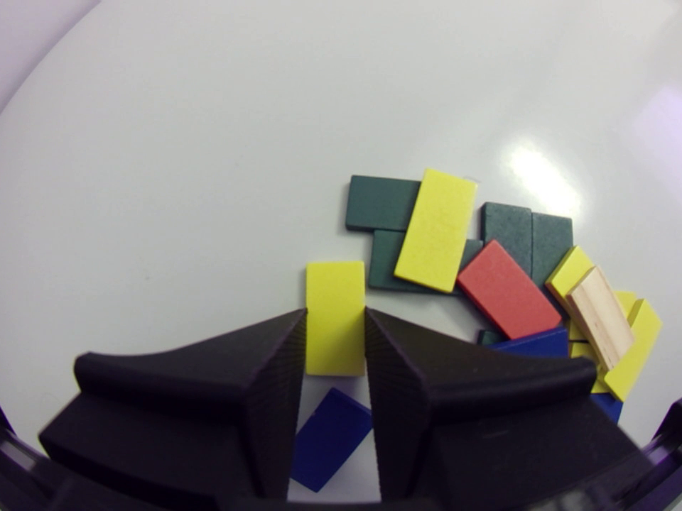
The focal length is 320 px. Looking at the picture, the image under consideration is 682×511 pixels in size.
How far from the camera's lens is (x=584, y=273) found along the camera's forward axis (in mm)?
99

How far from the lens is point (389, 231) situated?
0.117m

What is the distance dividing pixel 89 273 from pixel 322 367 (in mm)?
131

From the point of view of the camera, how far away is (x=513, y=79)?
0.128 metres

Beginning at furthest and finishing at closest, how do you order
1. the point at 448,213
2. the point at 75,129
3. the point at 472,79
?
the point at 75,129
the point at 472,79
the point at 448,213

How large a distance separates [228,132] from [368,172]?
0.228ft

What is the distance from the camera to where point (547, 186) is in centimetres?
11.8

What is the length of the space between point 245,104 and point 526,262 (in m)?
0.143

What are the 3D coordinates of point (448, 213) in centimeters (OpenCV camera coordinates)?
(3.8, -1.5, 11.0)

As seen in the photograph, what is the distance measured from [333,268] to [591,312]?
10.3cm

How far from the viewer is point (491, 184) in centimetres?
12.1

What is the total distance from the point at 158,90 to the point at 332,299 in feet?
0.511

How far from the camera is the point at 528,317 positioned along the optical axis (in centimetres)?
10.1

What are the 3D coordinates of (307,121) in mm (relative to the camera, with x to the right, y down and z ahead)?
(-15, -59, 134)

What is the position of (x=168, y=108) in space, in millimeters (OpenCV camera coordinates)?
(-95, -80, 146)

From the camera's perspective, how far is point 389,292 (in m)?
0.118

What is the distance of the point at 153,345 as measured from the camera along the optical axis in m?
0.124

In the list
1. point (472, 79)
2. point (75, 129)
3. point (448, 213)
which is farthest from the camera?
point (75, 129)

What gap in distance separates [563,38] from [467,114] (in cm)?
10.8

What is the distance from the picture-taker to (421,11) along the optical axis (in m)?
0.141

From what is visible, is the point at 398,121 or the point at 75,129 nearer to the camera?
the point at 398,121

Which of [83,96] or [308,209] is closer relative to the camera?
[308,209]
